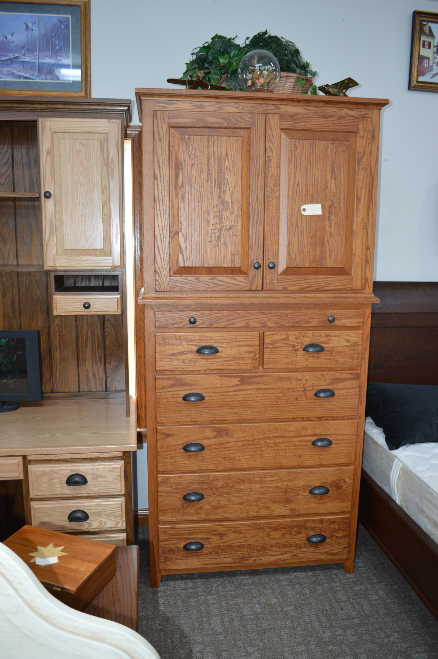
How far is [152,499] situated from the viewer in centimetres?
189

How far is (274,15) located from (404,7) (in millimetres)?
682

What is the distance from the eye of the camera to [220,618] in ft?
5.95

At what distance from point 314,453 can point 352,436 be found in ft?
0.61

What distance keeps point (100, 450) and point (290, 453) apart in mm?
805

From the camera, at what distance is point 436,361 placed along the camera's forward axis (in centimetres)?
252

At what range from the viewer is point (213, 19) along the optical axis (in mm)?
2119

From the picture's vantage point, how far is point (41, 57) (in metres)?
2.05

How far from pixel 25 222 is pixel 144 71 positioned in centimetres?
91

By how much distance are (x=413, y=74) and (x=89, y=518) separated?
263 centimetres

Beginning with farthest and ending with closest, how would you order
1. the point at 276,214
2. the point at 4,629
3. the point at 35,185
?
1. the point at 35,185
2. the point at 276,214
3. the point at 4,629

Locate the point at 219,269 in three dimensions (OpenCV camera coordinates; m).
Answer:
(0.00, -0.24, 1.80)

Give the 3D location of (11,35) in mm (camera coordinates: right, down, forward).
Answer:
(-940, -1330, 2025)

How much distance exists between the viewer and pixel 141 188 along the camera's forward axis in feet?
7.07

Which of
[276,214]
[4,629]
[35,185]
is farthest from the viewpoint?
[35,185]

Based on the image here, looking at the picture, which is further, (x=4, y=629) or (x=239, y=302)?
(x=239, y=302)

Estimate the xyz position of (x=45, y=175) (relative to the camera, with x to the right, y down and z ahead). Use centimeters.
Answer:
(-72, -64, 186)

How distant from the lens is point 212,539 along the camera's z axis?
1944 mm

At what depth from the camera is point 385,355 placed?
2.45 m

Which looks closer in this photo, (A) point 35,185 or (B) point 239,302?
(B) point 239,302

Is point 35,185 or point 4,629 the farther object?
point 35,185

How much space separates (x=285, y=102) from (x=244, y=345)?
959mm

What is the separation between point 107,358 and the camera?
2.30 meters
